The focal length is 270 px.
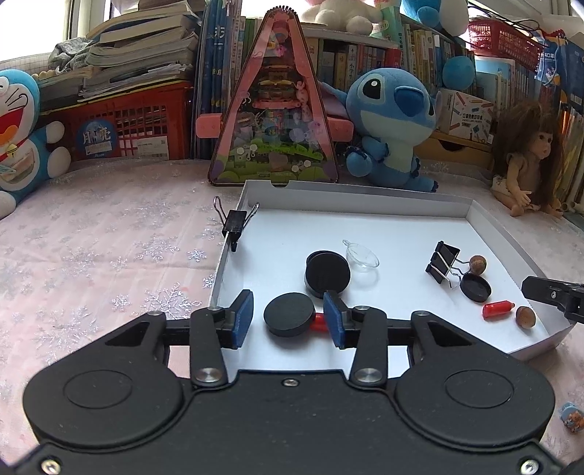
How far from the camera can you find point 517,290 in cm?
21.0

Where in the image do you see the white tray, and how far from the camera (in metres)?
(489,234), 0.275 metres

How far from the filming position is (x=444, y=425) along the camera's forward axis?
0.038 metres

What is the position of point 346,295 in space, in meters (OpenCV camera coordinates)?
(0.044, 0.050, 0.204)

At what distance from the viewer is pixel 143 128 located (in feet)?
1.310

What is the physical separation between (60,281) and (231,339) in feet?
0.665

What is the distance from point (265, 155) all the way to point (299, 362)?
283 millimetres

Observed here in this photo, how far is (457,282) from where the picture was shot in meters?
0.219

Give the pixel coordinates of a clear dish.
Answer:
(361, 257)

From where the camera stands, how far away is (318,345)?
16.5cm

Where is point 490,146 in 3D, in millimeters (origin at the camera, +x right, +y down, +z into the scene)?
(439, -185, 459)

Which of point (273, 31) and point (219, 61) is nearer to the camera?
point (273, 31)

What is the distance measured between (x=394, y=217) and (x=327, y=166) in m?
0.124

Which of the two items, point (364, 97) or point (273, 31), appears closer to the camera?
point (273, 31)

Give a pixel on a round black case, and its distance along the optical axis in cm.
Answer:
(327, 275), 19.6 cm

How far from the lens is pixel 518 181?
40.1cm

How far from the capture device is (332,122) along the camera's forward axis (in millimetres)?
375

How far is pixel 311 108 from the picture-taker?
0.338 m

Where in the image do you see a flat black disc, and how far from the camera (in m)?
[289,319], 0.164 m

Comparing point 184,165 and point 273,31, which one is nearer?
point 273,31

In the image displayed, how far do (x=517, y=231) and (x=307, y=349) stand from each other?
39.4 centimetres
